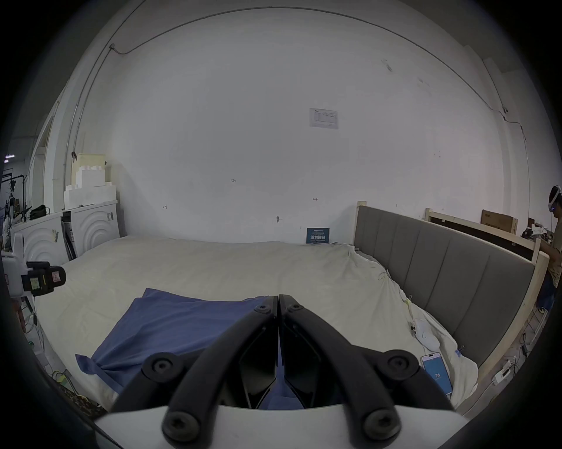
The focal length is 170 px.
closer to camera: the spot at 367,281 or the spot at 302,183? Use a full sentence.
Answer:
Between the spot at 302,183 and the spot at 367,281, the nearer to the camera turns out to be the spot at 367,281.
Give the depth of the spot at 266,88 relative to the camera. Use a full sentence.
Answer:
The estimated depth of the spot at 266,88 from the camera is 101.6 centimetres.
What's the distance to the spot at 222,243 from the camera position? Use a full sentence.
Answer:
The camera sees the spot at 222,243 at a depth of 114.4 centimetres.
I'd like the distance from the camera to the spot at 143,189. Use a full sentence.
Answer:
The spot at 143,189 appears at a camera distance of 117.3 centimetres.
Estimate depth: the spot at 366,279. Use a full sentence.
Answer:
The estimated depth of the spot at 366,279 from the camera is 65.9 centimetres.
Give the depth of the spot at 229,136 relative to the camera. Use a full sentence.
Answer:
From where the picture was taken, the spot at 229,136 is about 110.5 centimetres away.
